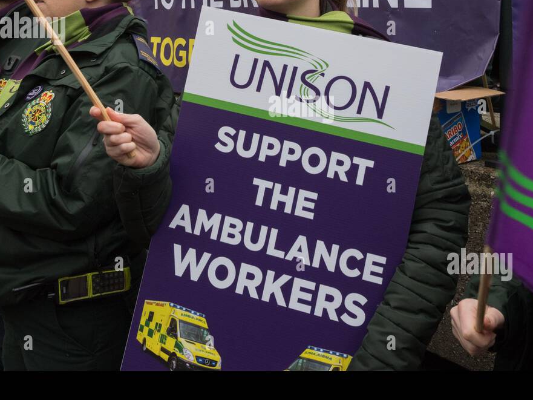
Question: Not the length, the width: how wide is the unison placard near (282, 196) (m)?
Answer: 0.423 m.

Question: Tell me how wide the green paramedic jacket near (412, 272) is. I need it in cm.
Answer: 59.1 cm.

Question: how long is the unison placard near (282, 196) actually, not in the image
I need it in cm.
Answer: 61.1 cm.

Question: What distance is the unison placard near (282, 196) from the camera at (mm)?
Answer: 1390 mm.

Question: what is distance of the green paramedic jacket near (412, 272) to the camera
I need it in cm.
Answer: 133.7 cm.

